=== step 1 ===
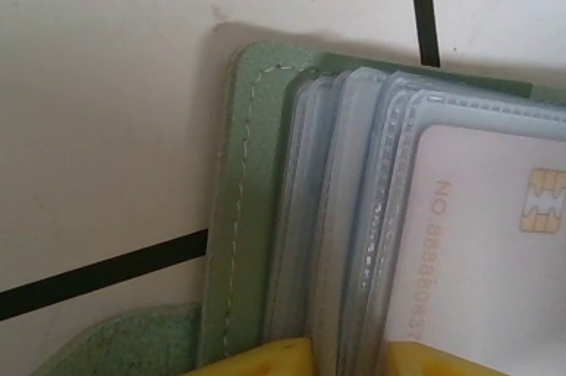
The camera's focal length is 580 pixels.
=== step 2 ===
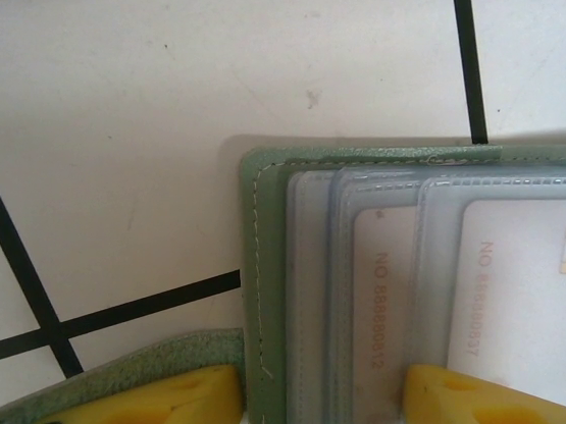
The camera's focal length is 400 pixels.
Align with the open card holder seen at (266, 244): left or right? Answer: left
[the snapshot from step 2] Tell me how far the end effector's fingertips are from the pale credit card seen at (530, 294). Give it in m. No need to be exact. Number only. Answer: 0.05
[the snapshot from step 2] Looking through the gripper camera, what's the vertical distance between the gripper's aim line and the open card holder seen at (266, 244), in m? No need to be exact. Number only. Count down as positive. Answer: -0.03
